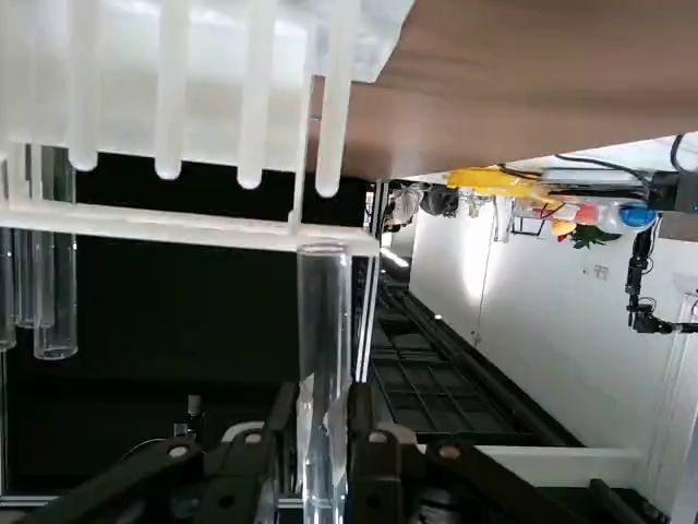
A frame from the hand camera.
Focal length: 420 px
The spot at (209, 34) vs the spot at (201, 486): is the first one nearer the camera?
No

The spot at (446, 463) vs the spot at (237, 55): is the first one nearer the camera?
Yes

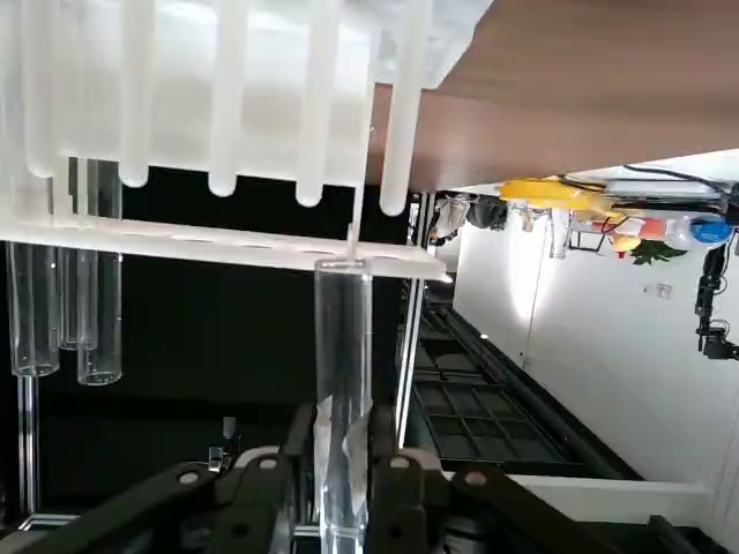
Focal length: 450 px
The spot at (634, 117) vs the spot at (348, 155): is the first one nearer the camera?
No

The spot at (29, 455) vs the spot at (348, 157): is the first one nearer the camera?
No

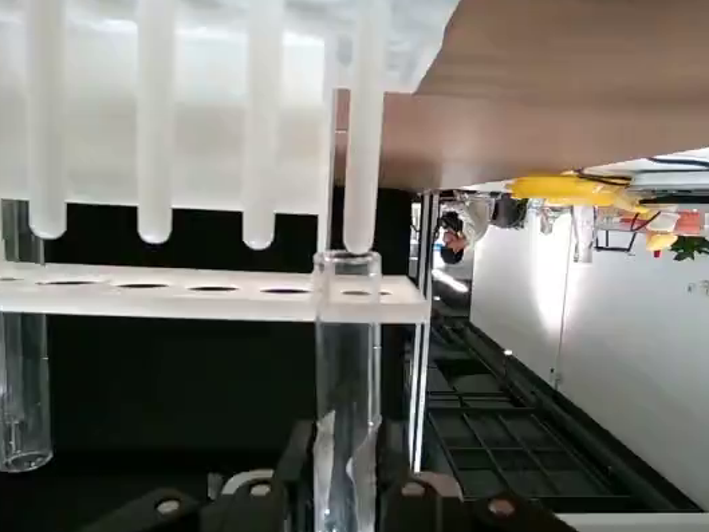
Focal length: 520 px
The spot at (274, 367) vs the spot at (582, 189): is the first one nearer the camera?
No

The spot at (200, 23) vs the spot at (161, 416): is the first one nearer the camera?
Yes

